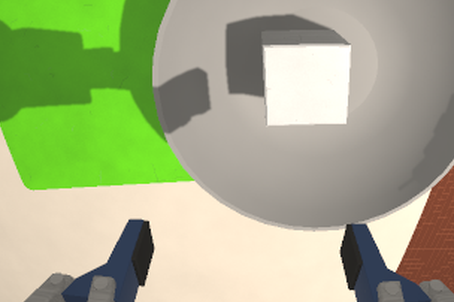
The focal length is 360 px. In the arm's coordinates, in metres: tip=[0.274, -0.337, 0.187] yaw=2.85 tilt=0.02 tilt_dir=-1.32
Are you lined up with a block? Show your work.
Block: at (305, 76)
Where the gripper would land: (251, 108)
Offset right in the picture ≈ 0.026 m
Offset up in the picture ≈ 0.035 m
Picture right, in the arm's axes = (cos(yaw), sin(yaw)) = (cos(2.85), sin(2.85)) = (-0.958, 0.287)
Picture up, in the arm's axes = (-sin(yaw), cos(yaw)) = (-0.287, -0.958)
Move = offset right × picture right + offset up × picture up = 0.026 × (-0.958, 0.287) + 0.035 × (-0.287, -0.958) = (-0.035, -0.026) m
New position = tip + move = (0.274, -0.337) + (-0.035, -0.026) = (0.239, -0.363) m
Distance to move = √((-0.035)² + (-0.026)²) = 0.044 m
Lined up (within 0.02 m)? 0.044 ≥ 0.02, so no
